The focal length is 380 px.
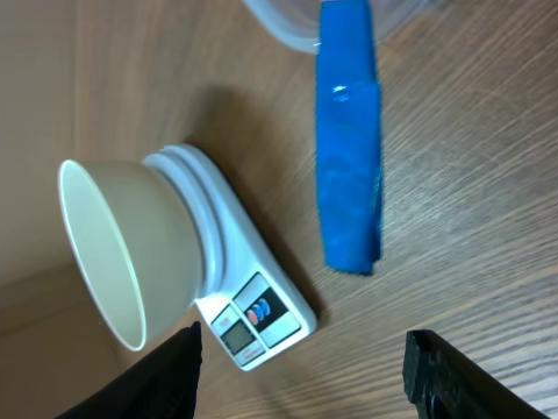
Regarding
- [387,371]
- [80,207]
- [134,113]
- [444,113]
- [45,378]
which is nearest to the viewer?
[444,113]

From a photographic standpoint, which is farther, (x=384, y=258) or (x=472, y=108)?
(x=384, y=258)

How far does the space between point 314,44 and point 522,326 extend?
0.162 metres

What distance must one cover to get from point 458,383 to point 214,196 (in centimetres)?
26.4

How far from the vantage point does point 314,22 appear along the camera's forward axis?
5.20 inches

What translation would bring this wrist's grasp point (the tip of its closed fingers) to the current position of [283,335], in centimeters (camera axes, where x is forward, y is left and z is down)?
(21.5, 0.3, 6.9)

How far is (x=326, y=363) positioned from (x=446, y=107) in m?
0.224

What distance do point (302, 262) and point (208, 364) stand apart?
0.962 feet

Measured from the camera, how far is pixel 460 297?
194mm

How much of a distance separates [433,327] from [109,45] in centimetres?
44.1

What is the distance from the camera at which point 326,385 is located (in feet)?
1.033

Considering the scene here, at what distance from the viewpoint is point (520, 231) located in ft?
0.531

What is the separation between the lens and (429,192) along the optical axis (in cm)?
19.1

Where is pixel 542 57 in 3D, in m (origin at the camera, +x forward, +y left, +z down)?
(0.137, -0.103, -0.059)

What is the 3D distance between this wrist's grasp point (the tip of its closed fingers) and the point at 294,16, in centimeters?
11.3

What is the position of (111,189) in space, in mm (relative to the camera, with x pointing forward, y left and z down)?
(277, 118, -15)

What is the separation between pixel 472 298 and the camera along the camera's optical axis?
0.622ft

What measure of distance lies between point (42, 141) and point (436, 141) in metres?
0.656

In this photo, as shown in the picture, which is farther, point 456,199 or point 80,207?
point 80,207

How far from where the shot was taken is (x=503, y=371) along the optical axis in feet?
0.617

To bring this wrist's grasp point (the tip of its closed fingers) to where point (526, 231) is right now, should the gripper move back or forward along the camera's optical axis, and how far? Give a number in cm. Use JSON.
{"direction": "forward", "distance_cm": 6.6}

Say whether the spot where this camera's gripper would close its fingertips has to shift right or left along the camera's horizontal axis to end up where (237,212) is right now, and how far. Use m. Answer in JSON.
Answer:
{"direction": "left", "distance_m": 0.040}

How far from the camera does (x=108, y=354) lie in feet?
3.166

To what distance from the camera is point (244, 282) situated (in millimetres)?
317

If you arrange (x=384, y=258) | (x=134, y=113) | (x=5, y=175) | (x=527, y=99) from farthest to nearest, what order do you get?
(x=5, y=175), (x=134, y=113), (x=384, y=258), (x=527, y=99)

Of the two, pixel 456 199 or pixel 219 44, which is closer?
pixel 456 199

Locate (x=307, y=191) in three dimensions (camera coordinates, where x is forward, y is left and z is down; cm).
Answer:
(26.2, -2.1, -1.3)
